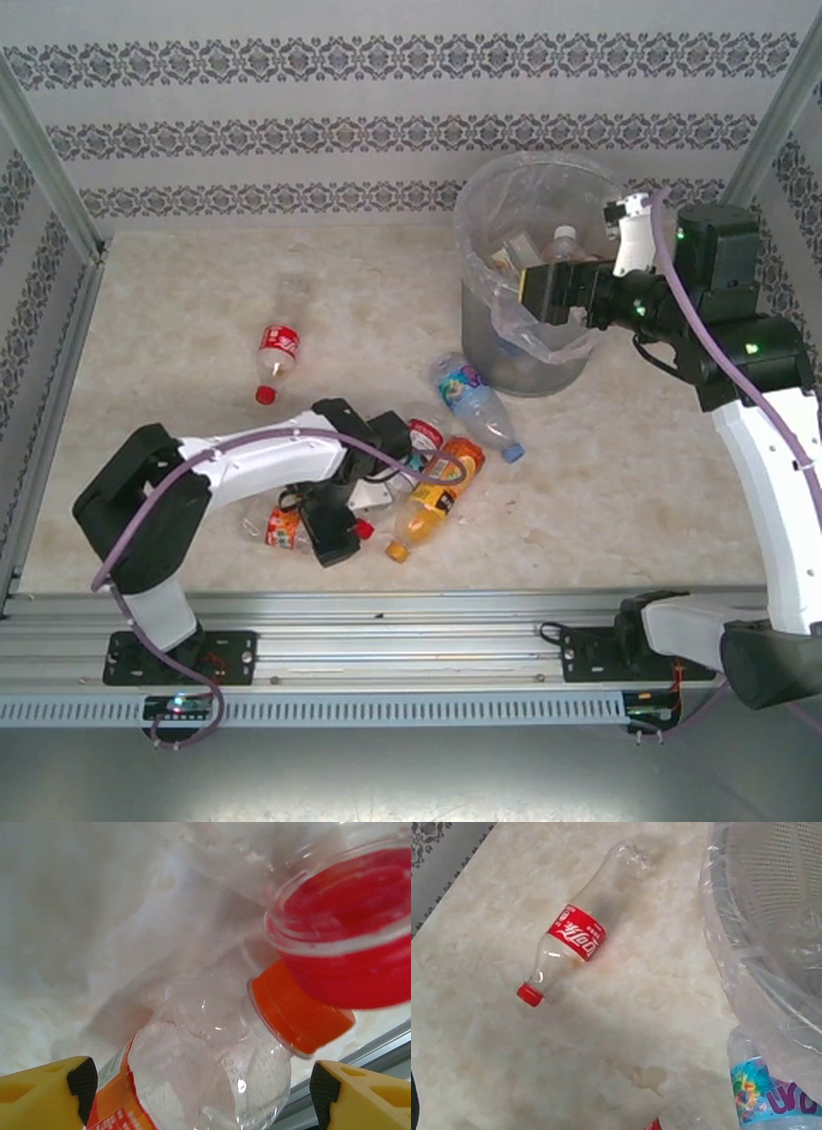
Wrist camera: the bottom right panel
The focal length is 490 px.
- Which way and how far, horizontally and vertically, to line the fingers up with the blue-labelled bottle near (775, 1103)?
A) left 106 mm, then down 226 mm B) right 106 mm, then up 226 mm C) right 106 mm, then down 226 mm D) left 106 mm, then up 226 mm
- C) right 106 mm, then down 226 mm
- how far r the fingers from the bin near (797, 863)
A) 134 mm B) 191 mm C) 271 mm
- C) 271 mm
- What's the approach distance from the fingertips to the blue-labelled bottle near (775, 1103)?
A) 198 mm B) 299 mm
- A) 198 mm
